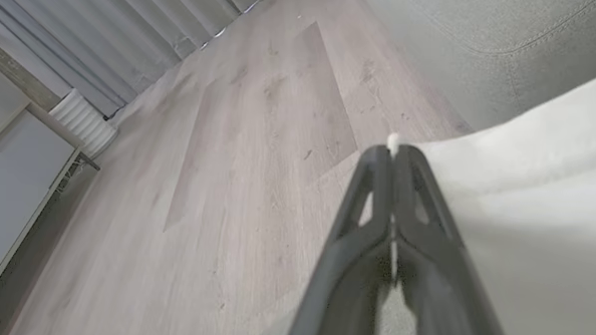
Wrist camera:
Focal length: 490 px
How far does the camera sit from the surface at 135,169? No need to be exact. That's 250 centimeters.
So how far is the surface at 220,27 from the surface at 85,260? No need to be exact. Somewhere around 218 centimeters.
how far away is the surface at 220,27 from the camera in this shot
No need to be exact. Approximately 370 centimeters.
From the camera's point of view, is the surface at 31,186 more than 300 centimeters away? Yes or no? No
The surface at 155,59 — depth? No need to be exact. Close to 381 centimeters.
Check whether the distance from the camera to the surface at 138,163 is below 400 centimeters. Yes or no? Yes
